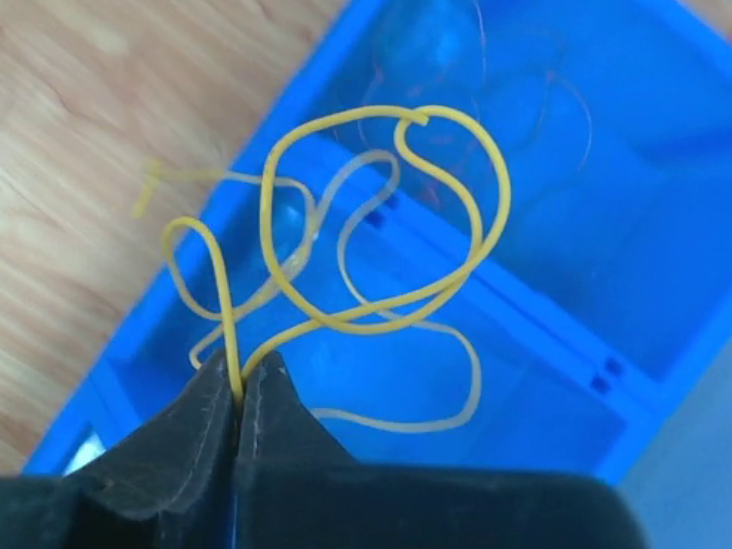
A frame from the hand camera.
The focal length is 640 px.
closer: point (239, 160) or point (567, 98) = point (239, 160)
viewer distance to point (665, 327) (cm) = 35.1
distance camera to point (161, 156) (cm) = 37.0
point (15, 217) → point (567, 98) length (cm) = 34.1
point (395, 195) depth from viewpoint (cm) = 28.8
